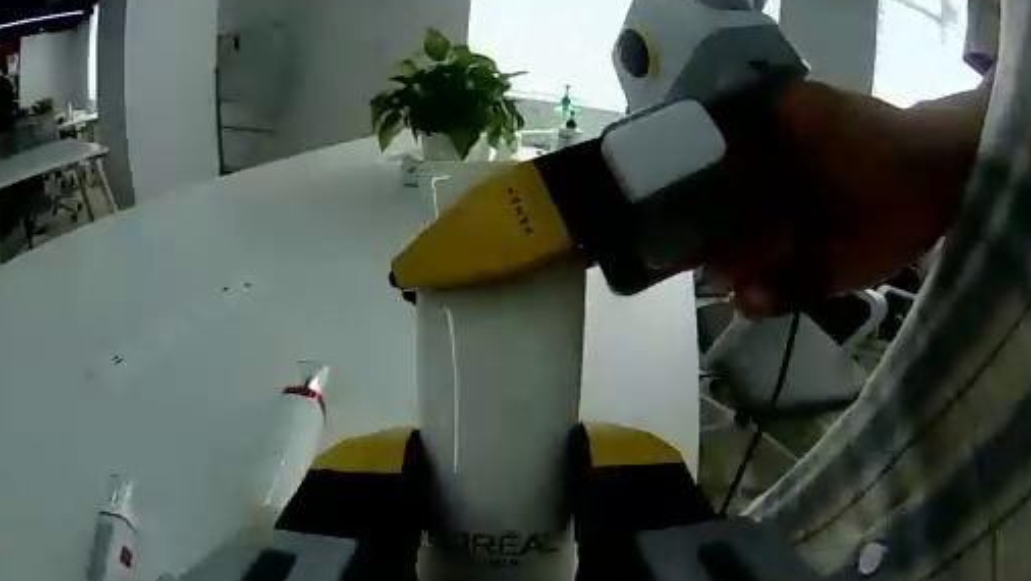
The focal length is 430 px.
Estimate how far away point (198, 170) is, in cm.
237.0
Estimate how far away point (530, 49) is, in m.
2.208
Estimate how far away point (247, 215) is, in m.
0.781
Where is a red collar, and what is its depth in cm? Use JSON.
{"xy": [304, 392], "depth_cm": 32.4}
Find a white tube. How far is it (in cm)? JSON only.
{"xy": [498, 398], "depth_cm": 10.3}
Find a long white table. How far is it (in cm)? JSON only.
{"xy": [121, 308], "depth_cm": 43.1}
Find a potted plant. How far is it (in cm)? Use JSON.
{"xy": [449, 96], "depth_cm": 95.5}
